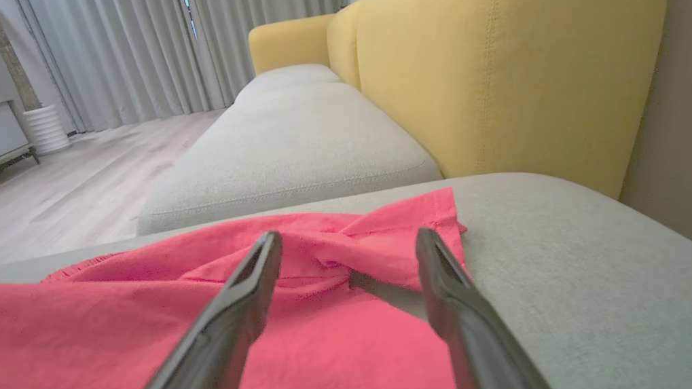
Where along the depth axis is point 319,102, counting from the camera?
1028 millimetres

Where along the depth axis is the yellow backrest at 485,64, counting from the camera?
497 millimetres

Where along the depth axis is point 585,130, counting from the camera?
530 millimetres

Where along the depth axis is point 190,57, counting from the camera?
3251 millimetres

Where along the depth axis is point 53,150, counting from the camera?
2680 millimetres

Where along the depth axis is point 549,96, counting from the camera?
501 millimetres

